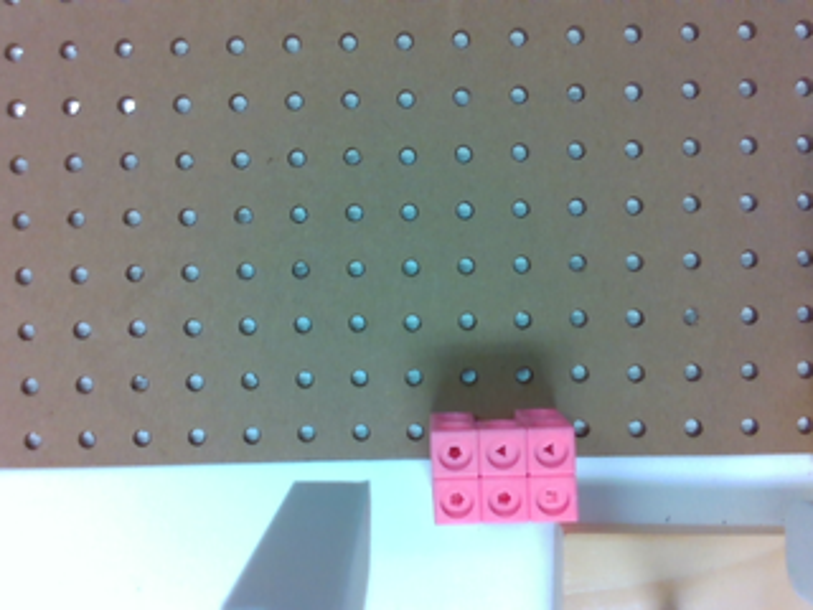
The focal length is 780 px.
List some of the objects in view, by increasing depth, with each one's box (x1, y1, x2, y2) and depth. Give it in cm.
1. pink plastic block: [521, 409, 577, 475]; 31.8 cm
2. pink plastic block: [478, 419, 526, 478]; 31.9 cm
3. pink plastic block: [528, 475, 579, 524]; 32.2 cm
4. pink plastic block: [429, 412, 480, 478]; 32.2 cm
5. pink plastic block: [480, 478, 528, 524]; 32.3 cm
6. pink plastic block: [432, 478, 480, 524]; 32.4 cm
7. brown pegboard: [0, 0, 813, 465]; 35.4 cm

